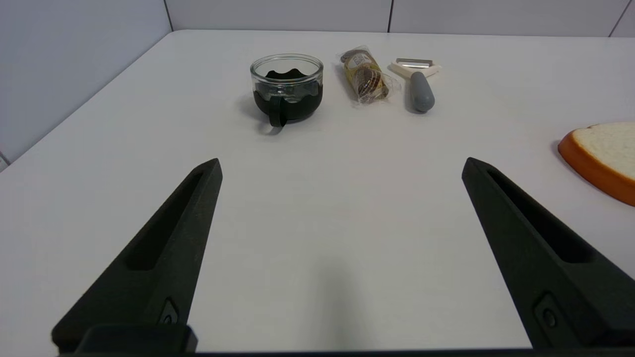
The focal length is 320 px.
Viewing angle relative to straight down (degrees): 49
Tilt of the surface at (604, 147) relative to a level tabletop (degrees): 1
